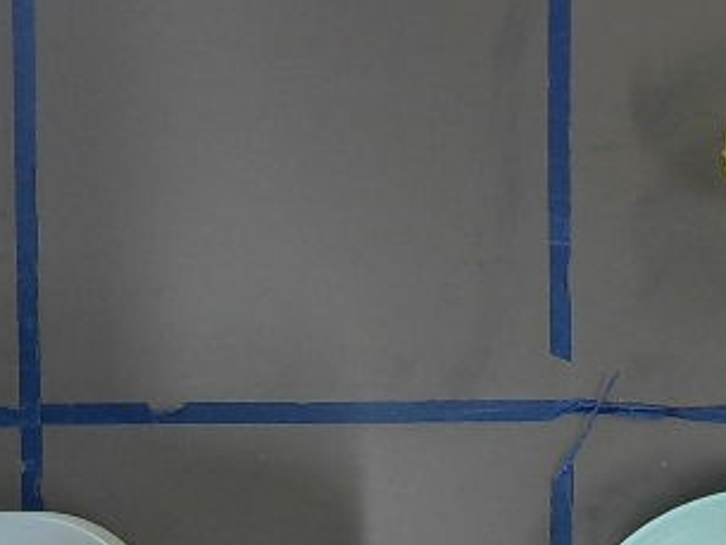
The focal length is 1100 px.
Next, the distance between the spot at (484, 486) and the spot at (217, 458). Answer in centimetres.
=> 12.3
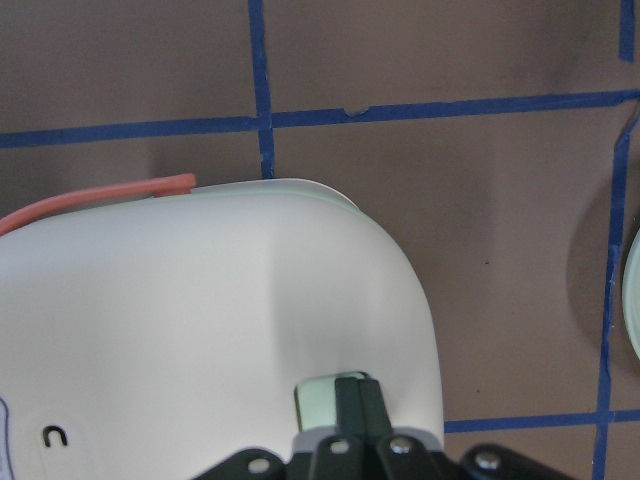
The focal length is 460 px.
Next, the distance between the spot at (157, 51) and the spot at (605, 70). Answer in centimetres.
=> 29.7
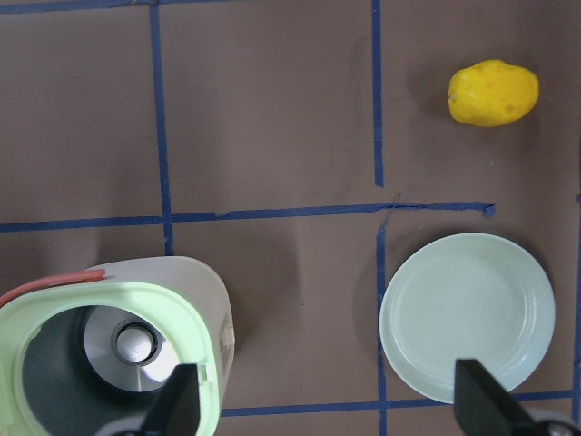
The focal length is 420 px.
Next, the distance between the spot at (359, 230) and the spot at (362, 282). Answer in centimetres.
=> 6.1
